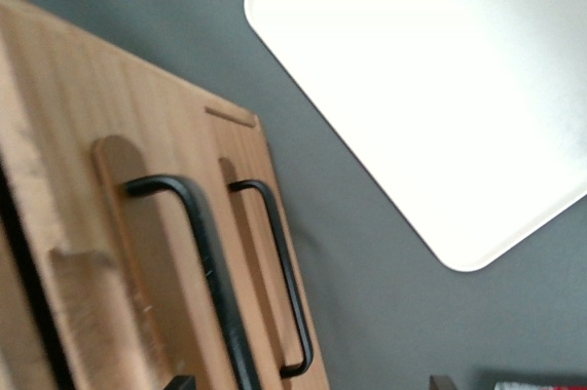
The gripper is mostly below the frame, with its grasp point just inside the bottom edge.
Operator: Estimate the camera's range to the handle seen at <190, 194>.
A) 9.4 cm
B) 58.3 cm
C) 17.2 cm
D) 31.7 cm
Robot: C
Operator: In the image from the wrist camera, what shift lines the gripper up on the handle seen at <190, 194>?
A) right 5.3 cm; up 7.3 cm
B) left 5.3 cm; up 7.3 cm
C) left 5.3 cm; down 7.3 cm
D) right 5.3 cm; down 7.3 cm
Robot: B
